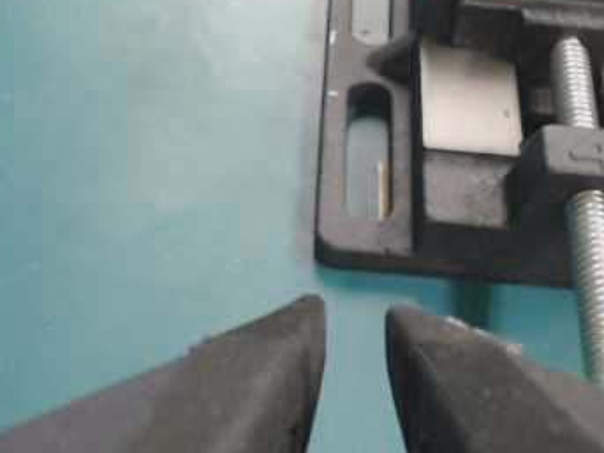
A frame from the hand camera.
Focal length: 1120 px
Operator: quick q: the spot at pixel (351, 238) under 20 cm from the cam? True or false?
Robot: false
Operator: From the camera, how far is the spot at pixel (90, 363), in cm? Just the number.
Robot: 34.7
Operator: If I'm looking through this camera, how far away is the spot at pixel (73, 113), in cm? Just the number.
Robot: 41.6
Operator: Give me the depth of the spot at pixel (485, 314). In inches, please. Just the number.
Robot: 14.9
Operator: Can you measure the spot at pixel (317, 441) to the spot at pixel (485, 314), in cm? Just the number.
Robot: 7.7
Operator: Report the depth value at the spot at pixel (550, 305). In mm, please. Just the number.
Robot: 382
